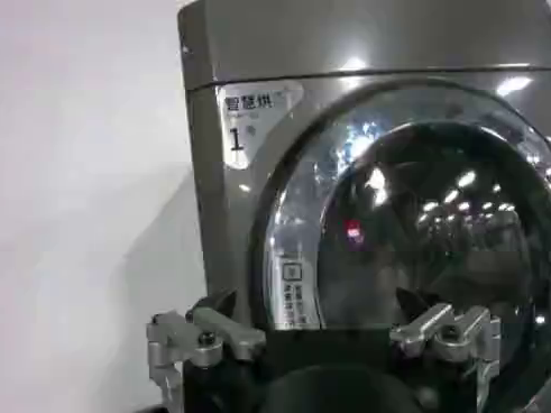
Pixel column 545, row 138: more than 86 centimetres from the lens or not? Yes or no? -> no
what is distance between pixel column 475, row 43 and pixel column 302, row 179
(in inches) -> 15.6
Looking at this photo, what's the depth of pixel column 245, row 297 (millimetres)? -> 525
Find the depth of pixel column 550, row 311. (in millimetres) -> 540
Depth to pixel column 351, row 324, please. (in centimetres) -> 54.6
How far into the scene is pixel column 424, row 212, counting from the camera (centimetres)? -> 57.5
